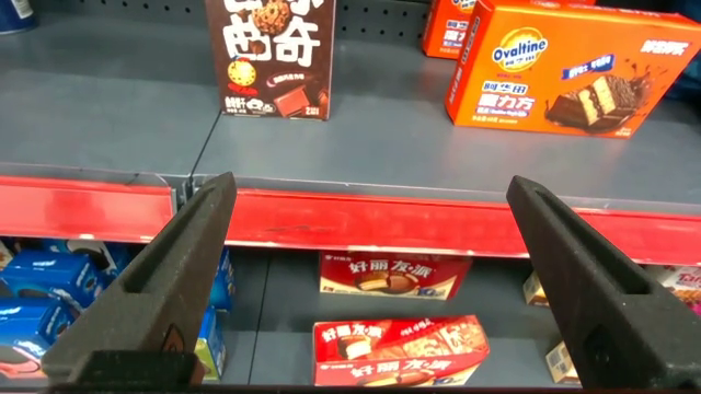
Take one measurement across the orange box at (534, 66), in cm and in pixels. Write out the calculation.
True size: about 18.1 cm
Edges: (457, 60), (677, 77)
Size in pixels = sqrt((677 - 457)^2 + (77 - 60)^2) = 221 px
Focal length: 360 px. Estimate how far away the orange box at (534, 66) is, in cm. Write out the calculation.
Depth = focal length * true size / size in pixels = 360 * 18.1 / 221 = 29.5 cm
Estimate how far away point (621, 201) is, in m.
0.269
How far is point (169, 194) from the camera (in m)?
0.242
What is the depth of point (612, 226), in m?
0.271
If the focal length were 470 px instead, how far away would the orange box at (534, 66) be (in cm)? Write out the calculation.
Depth = focal length * true size / size in pixels = 470 * 18.1 / 221 = 38.5 cm
